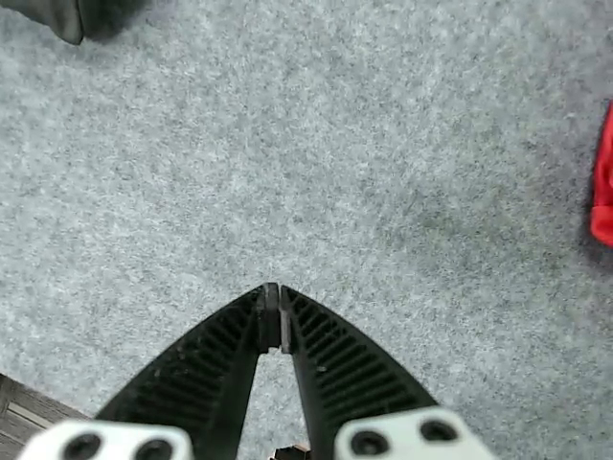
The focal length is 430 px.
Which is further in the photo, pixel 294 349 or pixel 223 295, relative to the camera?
pixel 223 295

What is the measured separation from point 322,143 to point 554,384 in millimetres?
181

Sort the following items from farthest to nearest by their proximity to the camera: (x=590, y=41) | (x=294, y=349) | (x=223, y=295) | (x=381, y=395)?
1. (x=223, y=295)
2. (x=590, y=41)
3. (x=294, y=349)
4. (x=381, y=395)

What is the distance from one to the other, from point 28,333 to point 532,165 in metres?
0.303

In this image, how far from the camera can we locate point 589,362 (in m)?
0.232

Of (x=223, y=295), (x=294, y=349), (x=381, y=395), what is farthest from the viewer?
(x=223, y=295)

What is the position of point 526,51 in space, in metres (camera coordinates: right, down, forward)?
(0.106, -0.080, 0.201)

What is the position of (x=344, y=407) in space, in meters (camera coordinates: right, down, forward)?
(0.010, 0.035, 0.086)

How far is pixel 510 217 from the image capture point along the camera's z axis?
0.219m

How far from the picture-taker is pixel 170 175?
23.7 centimetres

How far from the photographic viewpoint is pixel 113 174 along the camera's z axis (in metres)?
0.241

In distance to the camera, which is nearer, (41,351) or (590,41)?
(590,41)

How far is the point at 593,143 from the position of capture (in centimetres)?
20.6

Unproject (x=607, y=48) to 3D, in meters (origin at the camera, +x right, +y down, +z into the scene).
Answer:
(0.142, -0.081, 0.196)

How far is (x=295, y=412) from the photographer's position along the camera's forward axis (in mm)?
257

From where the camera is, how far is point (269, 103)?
0.220 m

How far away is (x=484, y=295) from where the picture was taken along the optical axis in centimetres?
23.0

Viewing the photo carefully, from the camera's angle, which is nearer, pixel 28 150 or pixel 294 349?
pixel 294 349

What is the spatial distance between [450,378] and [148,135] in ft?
0.695

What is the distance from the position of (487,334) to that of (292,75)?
170 millimetres

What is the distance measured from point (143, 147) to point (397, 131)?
0.439 feet

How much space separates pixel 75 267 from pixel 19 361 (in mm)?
80

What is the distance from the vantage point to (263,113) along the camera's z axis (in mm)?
222
